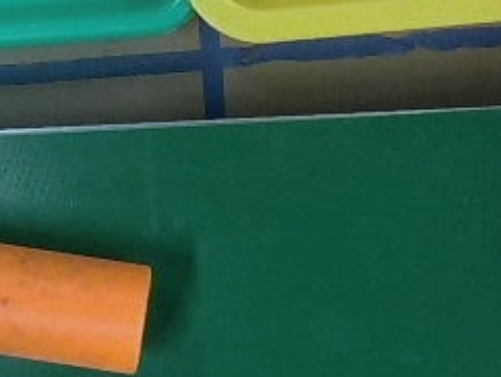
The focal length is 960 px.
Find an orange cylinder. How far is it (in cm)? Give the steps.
Location: (11, 301)
Opposite edges: (35, 360), (51, 253)
Span in pixels = sqrt((51 - 35)^2 + (360 - 253)^2) = 108 px
Physical span: about 4.4 cm
Depth = focal length * physical span / span in pixels = 960 * 4.4 / 108 = 39.1 cm
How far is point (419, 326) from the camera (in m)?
0.416
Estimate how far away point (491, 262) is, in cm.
41.2
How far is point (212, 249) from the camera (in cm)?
41.2
